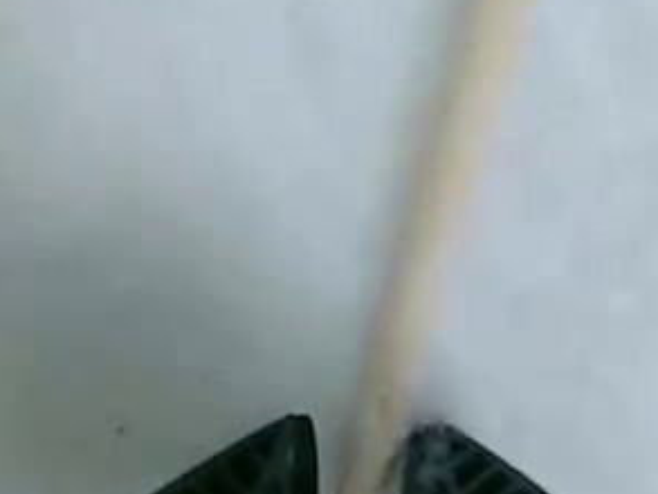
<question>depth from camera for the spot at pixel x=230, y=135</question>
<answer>11 centimetres.</answer>
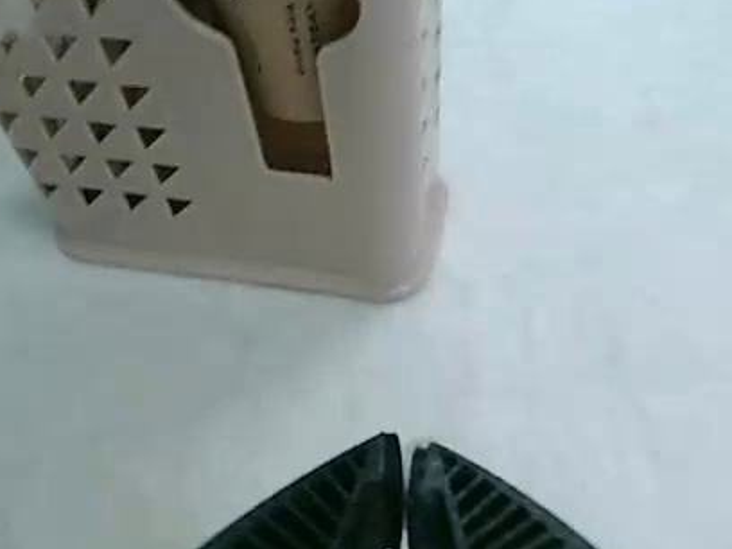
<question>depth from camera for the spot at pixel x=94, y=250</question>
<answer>30 centimetres.</answer>
